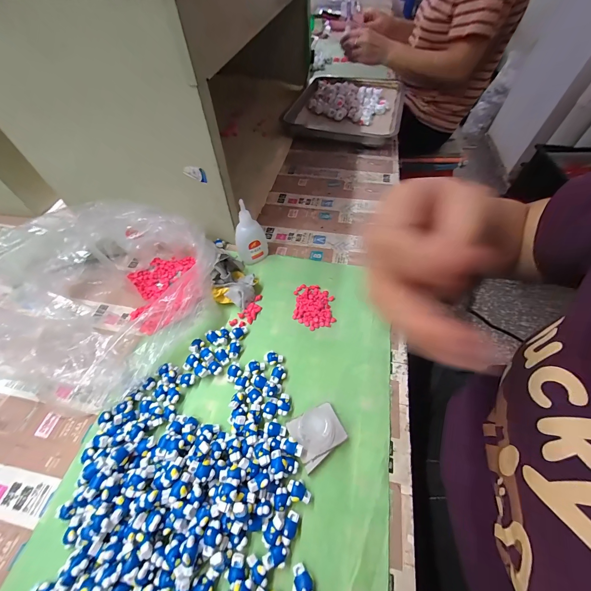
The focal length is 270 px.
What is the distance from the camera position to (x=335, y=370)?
302 millimetres

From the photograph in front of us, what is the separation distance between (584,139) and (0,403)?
152.8cm

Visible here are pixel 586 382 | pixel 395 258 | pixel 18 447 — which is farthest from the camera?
pixel 18 447

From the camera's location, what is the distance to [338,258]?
40.4 centimetres

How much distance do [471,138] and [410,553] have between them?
5.509 ft

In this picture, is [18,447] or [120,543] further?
[18,447]

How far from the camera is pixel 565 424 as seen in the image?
0.154m

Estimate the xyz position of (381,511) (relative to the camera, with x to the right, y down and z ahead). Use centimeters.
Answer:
(7.5, 18.7, 23.2)

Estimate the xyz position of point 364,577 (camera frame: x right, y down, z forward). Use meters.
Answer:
(0.054, 0.222, 0.211)

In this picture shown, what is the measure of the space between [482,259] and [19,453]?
0.427 meters

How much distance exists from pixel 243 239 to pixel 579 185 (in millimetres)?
350

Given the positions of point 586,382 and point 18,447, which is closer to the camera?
point 586,382

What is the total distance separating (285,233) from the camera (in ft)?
1.453

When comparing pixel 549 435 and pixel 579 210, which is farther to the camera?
pixel 579 210

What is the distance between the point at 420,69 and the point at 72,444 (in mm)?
902

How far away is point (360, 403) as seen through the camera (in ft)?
0.927

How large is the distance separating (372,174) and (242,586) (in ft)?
1.902

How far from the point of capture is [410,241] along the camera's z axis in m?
0.113

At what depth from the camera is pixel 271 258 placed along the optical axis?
40.5 centimetres

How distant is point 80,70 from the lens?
12.65 inches

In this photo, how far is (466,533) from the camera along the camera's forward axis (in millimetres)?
243

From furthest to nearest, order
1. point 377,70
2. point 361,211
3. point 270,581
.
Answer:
1. point 377,70
2. point 361,211
3. point 270,581

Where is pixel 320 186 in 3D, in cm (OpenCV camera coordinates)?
(4.7, -20.3, 50.2)
